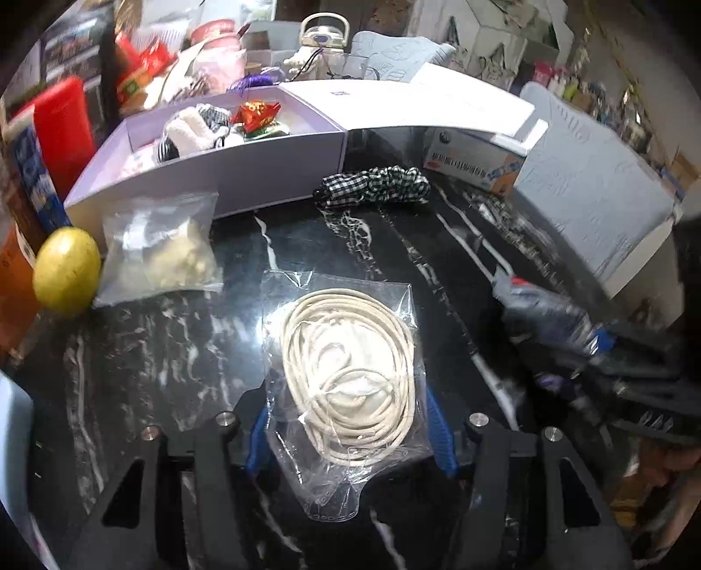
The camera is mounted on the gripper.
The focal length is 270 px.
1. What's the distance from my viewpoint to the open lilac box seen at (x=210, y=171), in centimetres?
15.0
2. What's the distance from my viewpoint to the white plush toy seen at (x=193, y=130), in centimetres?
18.6
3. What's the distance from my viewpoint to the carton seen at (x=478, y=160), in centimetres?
25.6
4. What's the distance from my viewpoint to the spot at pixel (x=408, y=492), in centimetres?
9.9
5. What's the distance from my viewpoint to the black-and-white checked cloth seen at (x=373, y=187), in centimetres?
20.2
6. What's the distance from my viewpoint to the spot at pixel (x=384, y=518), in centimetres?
9.0
